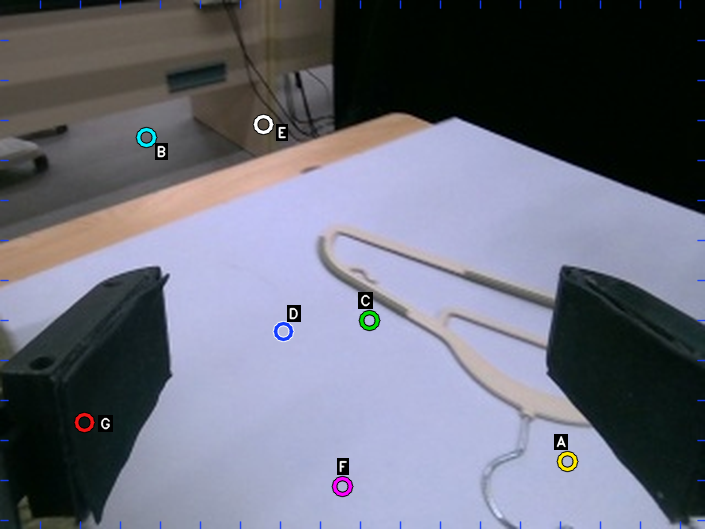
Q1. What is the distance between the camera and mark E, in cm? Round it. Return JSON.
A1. {"value_cm": 178}

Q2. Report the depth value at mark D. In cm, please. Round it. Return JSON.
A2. {"value_cm": 36}

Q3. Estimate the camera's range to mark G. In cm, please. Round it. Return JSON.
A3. {"value_cm": 6}

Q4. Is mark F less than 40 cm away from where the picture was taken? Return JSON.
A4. {"value": true}

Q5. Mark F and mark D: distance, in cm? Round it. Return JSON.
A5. {"value_cm": 12}

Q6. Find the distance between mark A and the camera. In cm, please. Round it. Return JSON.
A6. {"value_cm": 30}

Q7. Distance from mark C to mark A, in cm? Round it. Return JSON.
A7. {"value_cm": 16}

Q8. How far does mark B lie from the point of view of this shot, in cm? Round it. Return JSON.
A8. {"value_cm": 192}

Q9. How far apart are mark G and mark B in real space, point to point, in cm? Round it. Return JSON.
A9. {"value_cm": 210}

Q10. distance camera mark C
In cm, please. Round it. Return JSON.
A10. {"value_cm": 37}

